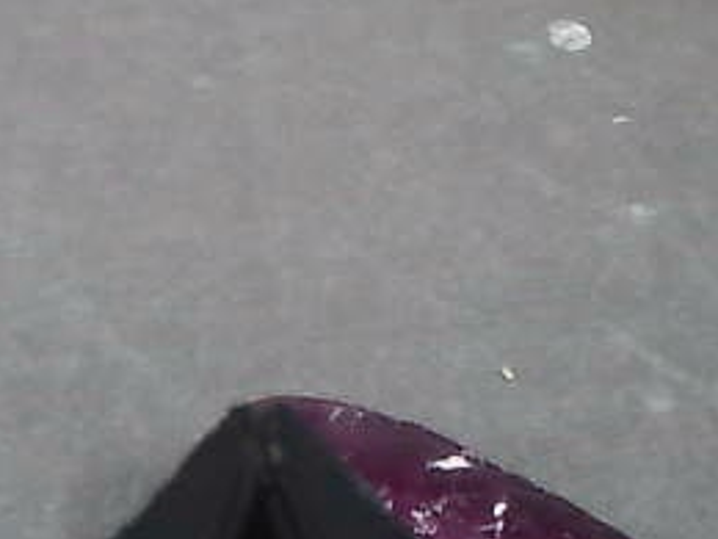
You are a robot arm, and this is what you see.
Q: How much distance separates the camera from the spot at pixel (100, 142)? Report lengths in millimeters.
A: 392
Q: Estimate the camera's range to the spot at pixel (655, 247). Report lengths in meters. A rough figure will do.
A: 0.36
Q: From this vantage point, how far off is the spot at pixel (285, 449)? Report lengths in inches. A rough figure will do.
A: 5
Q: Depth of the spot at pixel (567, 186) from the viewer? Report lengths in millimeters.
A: 379
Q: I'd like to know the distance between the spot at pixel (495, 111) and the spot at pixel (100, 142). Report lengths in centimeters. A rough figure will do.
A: 13
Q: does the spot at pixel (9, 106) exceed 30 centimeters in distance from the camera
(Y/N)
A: Y
